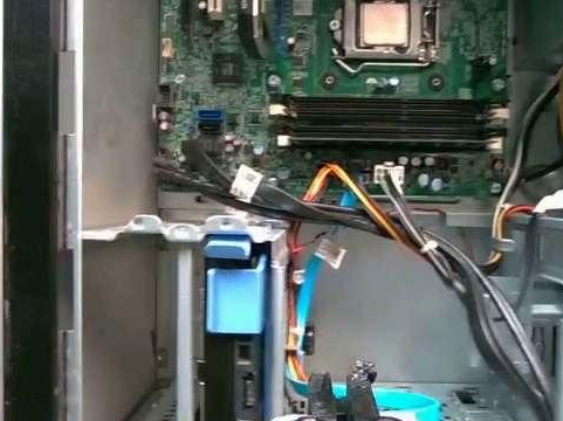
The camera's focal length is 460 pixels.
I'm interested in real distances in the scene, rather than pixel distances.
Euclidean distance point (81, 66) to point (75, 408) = 13.4 centimeters
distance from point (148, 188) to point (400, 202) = 16.8 centimeters
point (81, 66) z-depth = 18.2 centimeters
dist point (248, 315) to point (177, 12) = 23.6 centimeters
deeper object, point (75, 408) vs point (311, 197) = point (311, 197)
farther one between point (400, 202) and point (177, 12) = point (177, 12)
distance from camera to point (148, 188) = 31.8 centimeters
